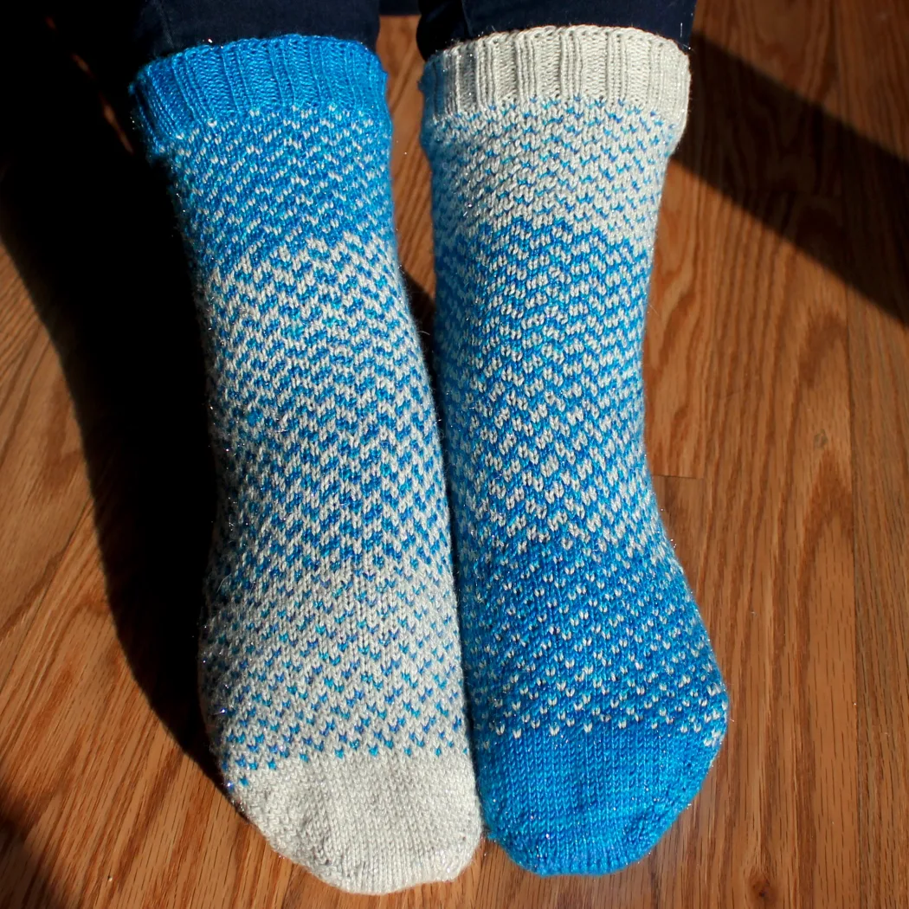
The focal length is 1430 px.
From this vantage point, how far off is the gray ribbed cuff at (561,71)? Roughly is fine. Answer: Around 510 millimetres.
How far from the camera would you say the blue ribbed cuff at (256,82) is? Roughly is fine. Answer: 507 millimetres from the camera.
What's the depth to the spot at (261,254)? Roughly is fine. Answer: Roughly 507 millimetres.
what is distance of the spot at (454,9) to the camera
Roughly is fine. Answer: The spot at (454,9) sits about 528 millimetres away.
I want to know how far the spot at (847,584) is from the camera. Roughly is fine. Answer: I'd say 552 millimetres.
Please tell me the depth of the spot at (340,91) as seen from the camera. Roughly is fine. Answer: Somewhere near 517 millimetres.
